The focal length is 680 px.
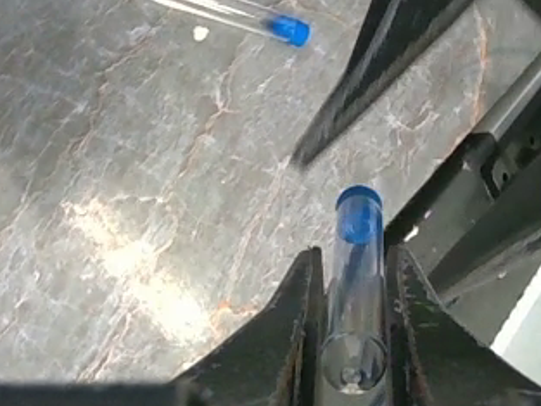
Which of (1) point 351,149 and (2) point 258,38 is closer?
(2) point 258,38

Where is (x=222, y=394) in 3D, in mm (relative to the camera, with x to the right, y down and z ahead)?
(-5, 21, 76)

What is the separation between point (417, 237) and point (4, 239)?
230 millimetres

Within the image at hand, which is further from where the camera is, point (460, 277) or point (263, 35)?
point (263, 35)

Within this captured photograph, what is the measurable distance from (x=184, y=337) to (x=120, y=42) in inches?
5.32

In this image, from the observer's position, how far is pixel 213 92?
322 mm

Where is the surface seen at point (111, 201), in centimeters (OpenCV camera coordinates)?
(-6.6, -0.1, 29.9)

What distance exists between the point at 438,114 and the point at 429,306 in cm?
32.4

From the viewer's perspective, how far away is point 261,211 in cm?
34.2

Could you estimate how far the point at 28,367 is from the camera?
28.5 centimetres

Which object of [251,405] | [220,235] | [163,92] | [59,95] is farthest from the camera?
[220,235]

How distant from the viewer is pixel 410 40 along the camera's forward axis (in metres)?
0.145

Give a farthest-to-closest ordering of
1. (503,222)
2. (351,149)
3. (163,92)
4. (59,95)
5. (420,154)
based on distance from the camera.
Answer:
(420,154) > (351,149) > (163,92) > (59,95) > (503,222)

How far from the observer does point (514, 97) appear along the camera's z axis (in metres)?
0.452

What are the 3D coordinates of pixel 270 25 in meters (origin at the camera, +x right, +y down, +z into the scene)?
(0.001, -0.088, 0.335)

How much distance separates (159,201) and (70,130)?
4.9 cm

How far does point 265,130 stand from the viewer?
340 mm

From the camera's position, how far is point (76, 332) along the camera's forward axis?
0.965 ft

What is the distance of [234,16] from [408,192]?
0.492ft

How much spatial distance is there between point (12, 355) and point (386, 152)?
0.710ft

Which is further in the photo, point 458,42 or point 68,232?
point 458,42

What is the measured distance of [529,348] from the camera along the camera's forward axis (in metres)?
0.479

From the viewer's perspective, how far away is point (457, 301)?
42.5cm
